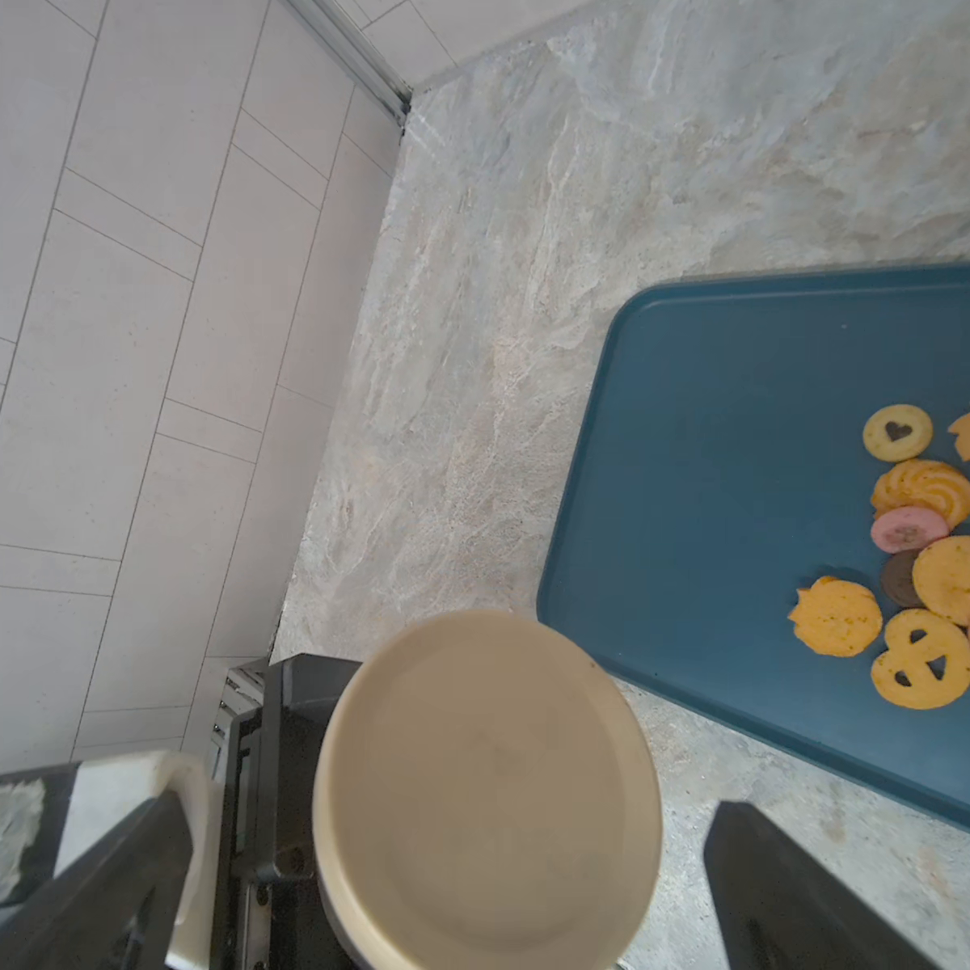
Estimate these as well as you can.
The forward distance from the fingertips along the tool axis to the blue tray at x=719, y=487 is 11.0 inches.
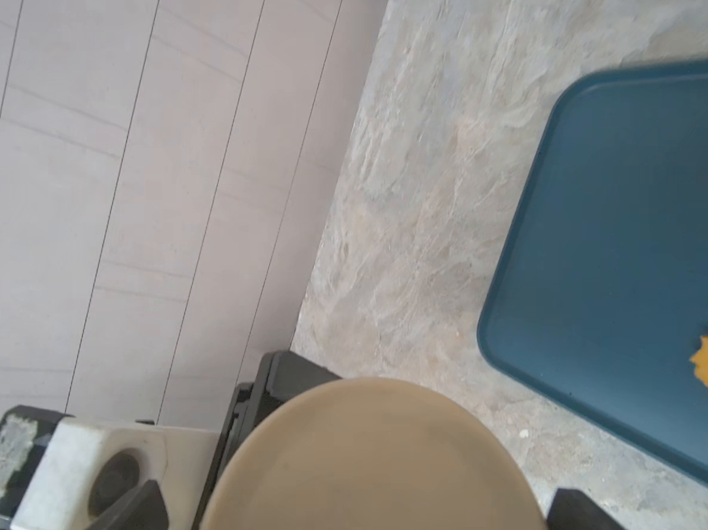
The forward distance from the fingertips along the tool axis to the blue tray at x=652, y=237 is 9.3 inches.
